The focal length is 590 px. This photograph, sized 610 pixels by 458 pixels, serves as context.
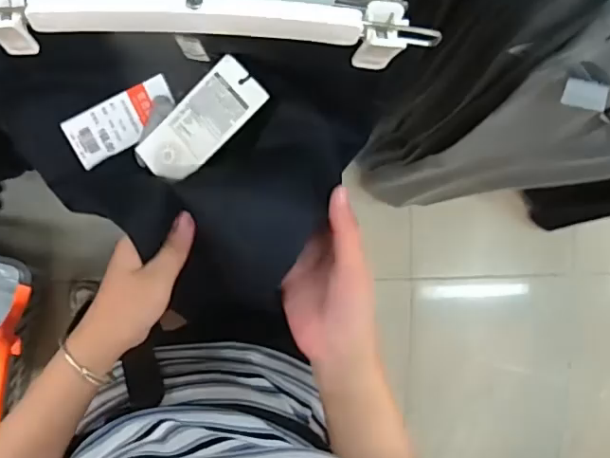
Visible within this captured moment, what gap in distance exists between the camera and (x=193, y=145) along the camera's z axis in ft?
1.416

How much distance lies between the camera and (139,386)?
44.9 cm

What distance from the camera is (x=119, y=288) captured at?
375 mm

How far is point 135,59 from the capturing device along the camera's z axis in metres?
0.397

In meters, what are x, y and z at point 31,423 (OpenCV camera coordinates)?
(-0.187, 0.140, 0.364)

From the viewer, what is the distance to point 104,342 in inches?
14.80

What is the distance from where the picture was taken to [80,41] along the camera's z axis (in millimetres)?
364

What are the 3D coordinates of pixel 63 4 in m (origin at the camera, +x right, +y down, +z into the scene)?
(-0.129, -0.132, 0.297)

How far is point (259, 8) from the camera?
1.039 feet

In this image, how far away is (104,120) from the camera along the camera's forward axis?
0.435 metres

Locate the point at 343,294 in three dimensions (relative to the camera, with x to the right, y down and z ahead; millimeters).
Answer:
(27, 43, 399)

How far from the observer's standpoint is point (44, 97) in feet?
1.284
